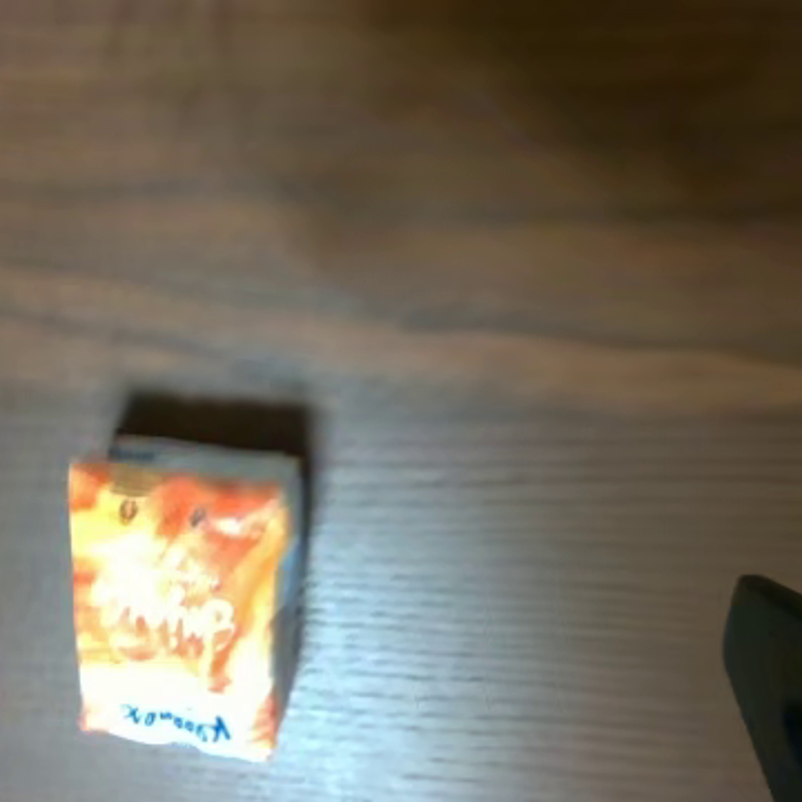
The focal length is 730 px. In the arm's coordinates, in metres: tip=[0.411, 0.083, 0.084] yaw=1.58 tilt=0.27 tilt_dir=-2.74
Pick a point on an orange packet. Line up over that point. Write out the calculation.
Orange packet: at (186, 511)
Where the gripper would land: (374, 468)
Error right in the image ≈ -0.041 m
Error up in the image ≈ -0.004 m
Image right, in the arm's axes = (cos(yaw), sin(yaw)) = (cos(1.58), sin(1.58)) = (-0.009, 1.000)
Image up, in the arm's axes = (-sin(yaw), cos(yaw)) = (-1.000, -0.009)
Move = error right × image right + error up × image up = -0.041 × (-0.009, 1.000) + (-0.004) × (-1.000, -0.009) = (0.004, -0.041) m
New position = tip + move = (0.411, 0.083) + (0.004, -0.041) = (0.415, 0.042) m
Distance to move = √(0.004² + (-0.041)²) = 0.041 m
Lined up already (within 0.02 m)? 0.041 ≥ 0.02, so no
